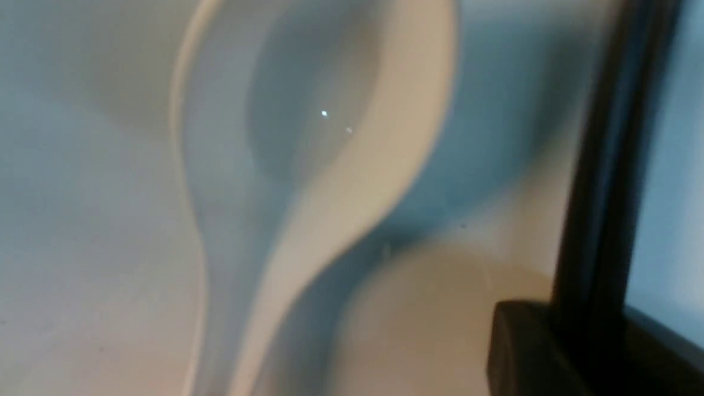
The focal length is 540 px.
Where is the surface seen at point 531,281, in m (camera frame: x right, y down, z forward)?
(0.037, 0.017, 0.112)

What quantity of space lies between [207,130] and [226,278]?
0.033 meters

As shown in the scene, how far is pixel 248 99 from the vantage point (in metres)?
0.109

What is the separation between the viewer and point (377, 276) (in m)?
0.115

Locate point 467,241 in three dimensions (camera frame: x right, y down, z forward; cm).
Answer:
(2.4, 0.9, 11.1)

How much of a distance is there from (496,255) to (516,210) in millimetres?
10

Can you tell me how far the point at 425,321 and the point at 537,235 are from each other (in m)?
0.030

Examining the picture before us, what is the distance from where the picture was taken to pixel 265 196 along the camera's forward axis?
116mm

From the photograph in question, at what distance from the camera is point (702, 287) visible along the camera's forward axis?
0.105 meters

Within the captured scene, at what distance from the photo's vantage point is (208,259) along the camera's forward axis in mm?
119

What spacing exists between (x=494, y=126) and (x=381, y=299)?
0.044 m

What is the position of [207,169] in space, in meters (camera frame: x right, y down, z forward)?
(-0.030, -0.006, 0.113)

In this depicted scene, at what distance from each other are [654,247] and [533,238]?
22 mm

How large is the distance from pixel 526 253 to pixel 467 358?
28mm

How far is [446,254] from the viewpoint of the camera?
11.3cm

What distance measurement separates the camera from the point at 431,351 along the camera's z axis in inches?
4.71

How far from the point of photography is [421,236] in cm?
11.2

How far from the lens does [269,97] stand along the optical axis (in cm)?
10.9
